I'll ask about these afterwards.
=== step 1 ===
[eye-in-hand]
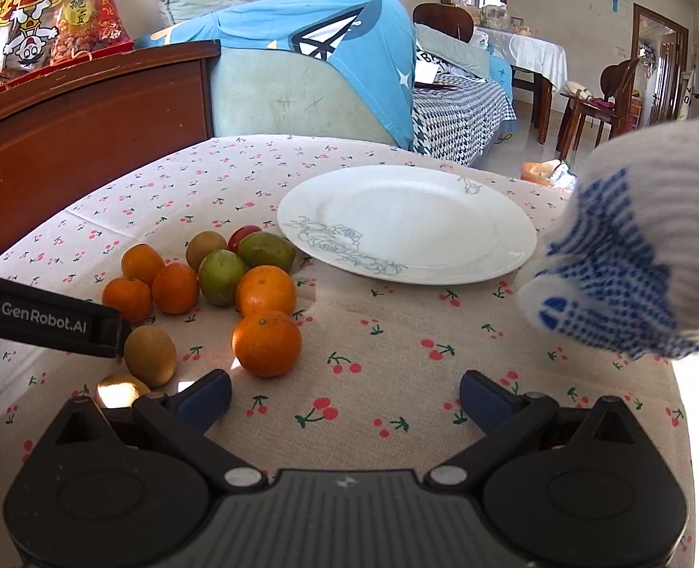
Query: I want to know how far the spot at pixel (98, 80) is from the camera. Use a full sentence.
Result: Looking through the camera, the spot at pixel (98, 80) is about 28.7cm away.
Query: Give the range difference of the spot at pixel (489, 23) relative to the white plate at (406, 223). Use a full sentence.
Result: In this image, the spot at pixel (489, 23) is behind the white plate at (406, 223) by roughly 144.5cm.
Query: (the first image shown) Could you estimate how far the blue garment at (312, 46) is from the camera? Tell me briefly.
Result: The camera depth at the blue garment at (312, 46) is 37.8cm.
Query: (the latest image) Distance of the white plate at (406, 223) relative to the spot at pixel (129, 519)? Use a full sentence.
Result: The straight-line distance between the spot at pixel (129, 519) and the white plate at (406, 223) is 26.1cm.
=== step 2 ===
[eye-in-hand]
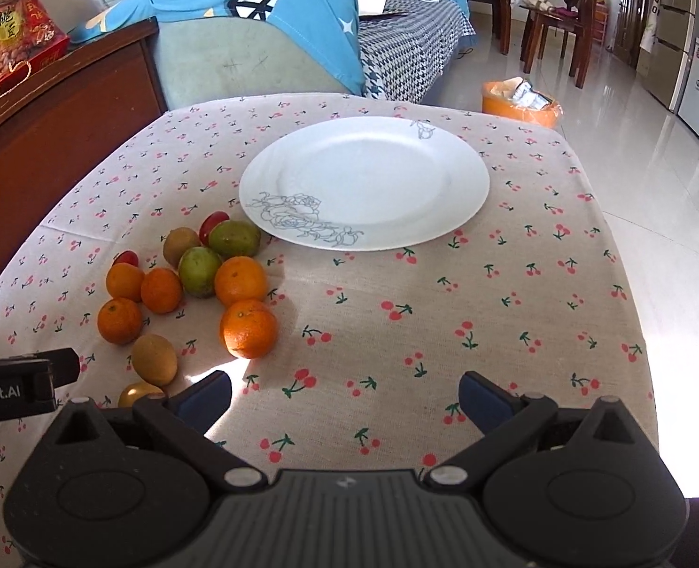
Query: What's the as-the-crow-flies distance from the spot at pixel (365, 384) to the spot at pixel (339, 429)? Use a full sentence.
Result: The spot at pixel (365, 384) and the spot at pixel (339, 429) sit about 2.7cm from each other.
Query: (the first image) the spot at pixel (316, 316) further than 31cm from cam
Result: No
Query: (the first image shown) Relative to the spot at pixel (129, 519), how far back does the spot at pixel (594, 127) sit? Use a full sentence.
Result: The additional distance from the camera to the spot at pixel (594, 127), beyond the spot at pixel (129, 519), is 229.2cm.
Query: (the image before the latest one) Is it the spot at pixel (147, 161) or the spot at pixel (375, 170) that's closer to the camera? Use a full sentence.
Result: In the depth comparison of the spot at pixel (147, 161) and the spot at pixel (375, 170), the closer one is the spot at pixel (375, 170).
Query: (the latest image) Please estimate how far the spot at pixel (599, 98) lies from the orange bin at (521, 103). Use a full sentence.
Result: The vector from the spot at pixel (599, 98) to the orange bin at (521, 103) has a length of 152.1cm.
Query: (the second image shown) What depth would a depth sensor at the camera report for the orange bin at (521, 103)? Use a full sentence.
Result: The z-distance from the camera to the orange bin at (521, 103) is 61.7cm.
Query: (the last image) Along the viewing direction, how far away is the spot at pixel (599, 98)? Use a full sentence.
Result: The distance between the lens and the spot at pixel (599, 98) is 143.3cm.
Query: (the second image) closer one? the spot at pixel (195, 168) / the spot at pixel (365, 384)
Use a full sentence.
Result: Looking at the spot at pixel (195, 168) and the spot at pixel (365, 384), the camera sits closer to the spot at pixel (365, 384).
